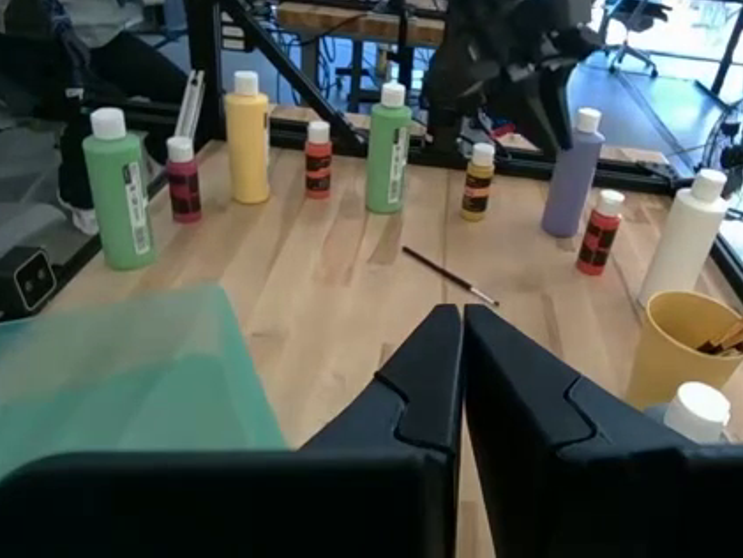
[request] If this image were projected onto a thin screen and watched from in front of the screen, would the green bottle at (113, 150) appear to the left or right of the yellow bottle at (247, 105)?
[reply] left
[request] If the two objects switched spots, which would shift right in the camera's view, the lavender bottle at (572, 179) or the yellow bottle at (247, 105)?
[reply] the yellow bottle
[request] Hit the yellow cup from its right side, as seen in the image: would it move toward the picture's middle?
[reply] yes
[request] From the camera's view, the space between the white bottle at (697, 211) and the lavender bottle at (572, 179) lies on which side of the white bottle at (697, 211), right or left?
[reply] left
